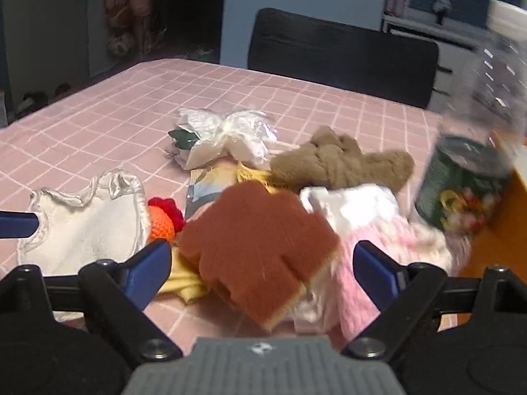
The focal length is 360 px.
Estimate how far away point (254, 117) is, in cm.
37.9
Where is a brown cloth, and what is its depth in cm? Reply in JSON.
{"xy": [331, 162], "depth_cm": 29.6}
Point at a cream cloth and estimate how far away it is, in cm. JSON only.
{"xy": [100, 222], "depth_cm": 24.4}
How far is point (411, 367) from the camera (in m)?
0.054
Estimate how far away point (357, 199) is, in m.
0.252
